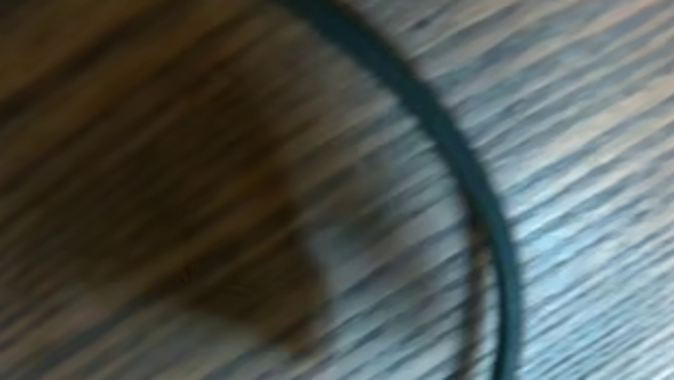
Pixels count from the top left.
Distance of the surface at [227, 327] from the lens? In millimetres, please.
Approx. 104 mm.
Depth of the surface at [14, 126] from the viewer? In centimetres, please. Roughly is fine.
Approx. 9 cm.
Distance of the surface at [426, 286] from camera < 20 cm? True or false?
True.
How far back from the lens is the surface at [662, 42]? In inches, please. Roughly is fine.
Approx. 4 in.
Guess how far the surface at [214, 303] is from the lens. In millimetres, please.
Approx. 102 mm.
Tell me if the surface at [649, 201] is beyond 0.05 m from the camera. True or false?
True.
